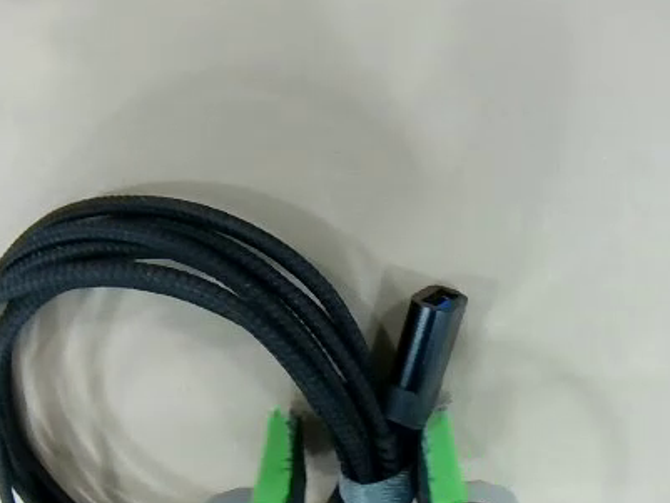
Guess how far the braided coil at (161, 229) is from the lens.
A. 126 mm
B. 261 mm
A. 126 mm
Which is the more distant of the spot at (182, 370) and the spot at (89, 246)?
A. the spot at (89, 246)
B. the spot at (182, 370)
B. the spot at (182, 370)
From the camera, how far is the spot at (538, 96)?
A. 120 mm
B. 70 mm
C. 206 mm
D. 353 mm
A. 120 mm
